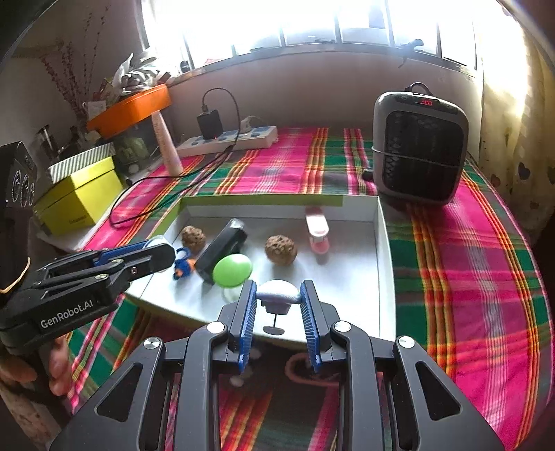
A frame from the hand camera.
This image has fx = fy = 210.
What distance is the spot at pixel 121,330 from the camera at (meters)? 0.171 meters, roughly.
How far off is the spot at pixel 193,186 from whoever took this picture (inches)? Somewhere near 14.0 inches.
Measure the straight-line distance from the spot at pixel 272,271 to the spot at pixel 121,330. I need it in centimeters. 18.3 centimeters or so.
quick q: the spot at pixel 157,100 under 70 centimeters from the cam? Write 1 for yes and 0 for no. 1
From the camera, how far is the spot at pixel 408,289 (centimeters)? 15.9 centimeters or so.
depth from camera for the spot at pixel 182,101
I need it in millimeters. The camera is 521 millimeters from the spot at pixel 182,101.
